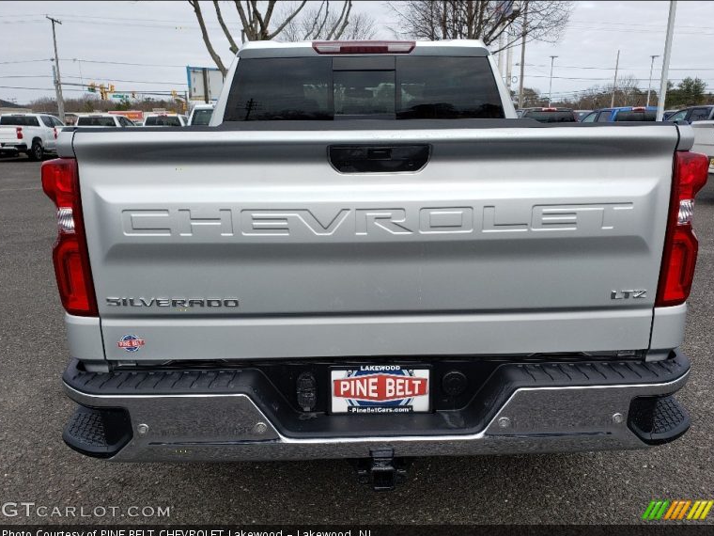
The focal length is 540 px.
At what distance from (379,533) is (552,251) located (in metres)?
1.43

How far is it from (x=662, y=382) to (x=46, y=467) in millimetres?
2888

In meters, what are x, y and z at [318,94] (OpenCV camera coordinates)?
(-0.26, -1.18, 3.68)

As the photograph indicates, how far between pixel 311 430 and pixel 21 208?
11.5m

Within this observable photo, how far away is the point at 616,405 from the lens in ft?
6.43

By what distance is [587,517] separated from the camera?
2.43m

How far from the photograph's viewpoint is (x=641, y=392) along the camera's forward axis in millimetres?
1948

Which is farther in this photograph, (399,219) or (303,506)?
(303,506)

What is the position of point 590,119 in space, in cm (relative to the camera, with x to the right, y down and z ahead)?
(910, -577, 2097)

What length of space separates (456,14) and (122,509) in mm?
23420

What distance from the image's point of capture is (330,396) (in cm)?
208

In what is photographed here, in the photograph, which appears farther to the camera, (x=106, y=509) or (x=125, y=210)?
(x=106, y=509)

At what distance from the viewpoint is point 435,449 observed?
6.54 feet

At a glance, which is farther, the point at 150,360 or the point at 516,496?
the point at 516,496

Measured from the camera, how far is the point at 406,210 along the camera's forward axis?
73.3 inches

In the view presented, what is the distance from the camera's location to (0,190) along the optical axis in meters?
14.2

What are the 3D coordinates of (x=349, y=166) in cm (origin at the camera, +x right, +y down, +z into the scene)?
(-2, -35, 188)

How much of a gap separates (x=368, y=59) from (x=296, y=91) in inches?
21.0

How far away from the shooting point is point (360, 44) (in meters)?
3.61

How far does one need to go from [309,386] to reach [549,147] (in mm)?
1230

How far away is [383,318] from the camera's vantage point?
199cm
